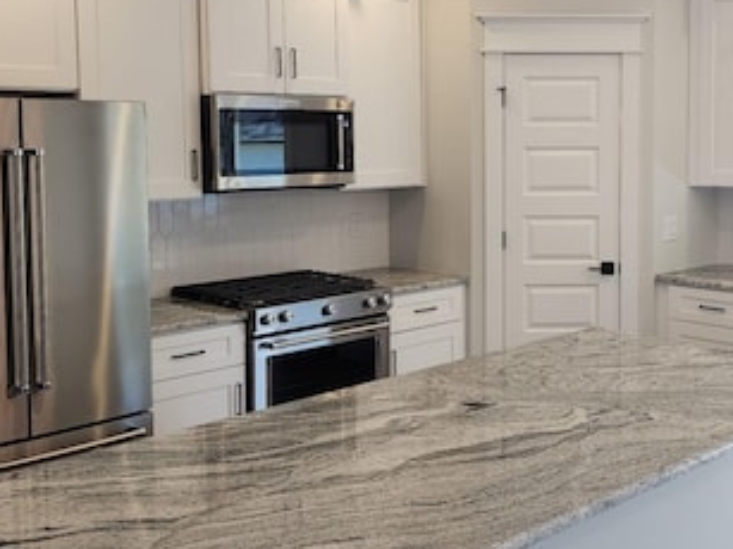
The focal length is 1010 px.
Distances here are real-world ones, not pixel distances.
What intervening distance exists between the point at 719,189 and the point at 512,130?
4.19 ft

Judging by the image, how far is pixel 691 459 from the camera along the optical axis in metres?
2.27

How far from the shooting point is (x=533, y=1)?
4.76 meters

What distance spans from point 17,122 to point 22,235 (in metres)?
0.36

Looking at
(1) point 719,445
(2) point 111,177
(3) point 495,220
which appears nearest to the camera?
(1) point 719,445

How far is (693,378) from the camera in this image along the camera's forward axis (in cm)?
292

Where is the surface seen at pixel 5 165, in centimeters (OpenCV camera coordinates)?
(-114, -36, 341)

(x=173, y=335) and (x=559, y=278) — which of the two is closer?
(x=173, y=335)

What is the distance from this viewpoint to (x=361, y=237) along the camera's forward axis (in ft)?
17.5

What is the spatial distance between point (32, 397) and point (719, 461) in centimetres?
223

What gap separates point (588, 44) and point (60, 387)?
2823 millimetres

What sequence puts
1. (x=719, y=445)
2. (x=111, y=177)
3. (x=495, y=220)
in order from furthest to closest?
(x=495, y=220)
(x=111, y=177)
(x=719, y=445)

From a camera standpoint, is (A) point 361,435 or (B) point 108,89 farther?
(B) point 108,89

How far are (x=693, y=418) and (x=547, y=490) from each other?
62 centimetres

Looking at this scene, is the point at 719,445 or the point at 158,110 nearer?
the point at 719,445

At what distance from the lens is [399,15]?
4952 mm

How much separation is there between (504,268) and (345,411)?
2.35 meters

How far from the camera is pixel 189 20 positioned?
14.0ft

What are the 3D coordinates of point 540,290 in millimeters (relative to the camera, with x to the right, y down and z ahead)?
(867, 78, 4954)

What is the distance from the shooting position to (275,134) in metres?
4.51

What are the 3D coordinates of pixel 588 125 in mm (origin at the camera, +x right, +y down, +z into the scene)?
(1095, -735, 4845)

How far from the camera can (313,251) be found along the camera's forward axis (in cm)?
513

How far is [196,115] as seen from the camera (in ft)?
14.2
